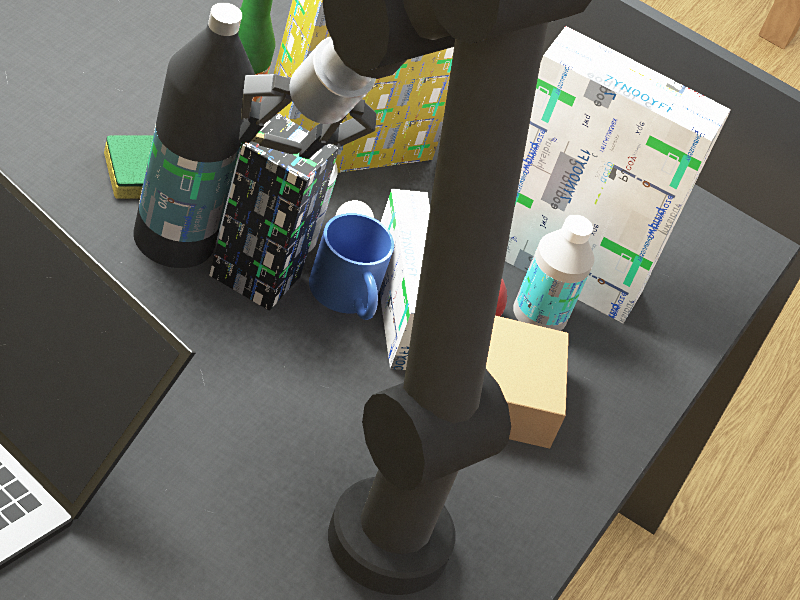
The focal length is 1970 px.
dist the box at 271,215 to the USB stick at 278,143? Tell me briefly.
=> roughly 0.15 meters
dist the bottle at 556,275 to the spot at pixel 354,302? Tell me briefly.
=> roughly 0.21 meters
dist the spot at pixel 124,335 to the spot at pixel 786,284? Tell me briefly.
=> roughly 1.04 meters
dist the spot at pixel 762,431 to the spot at pixel 710,397? Tell me briefly.
=> roughly 0.43 meters
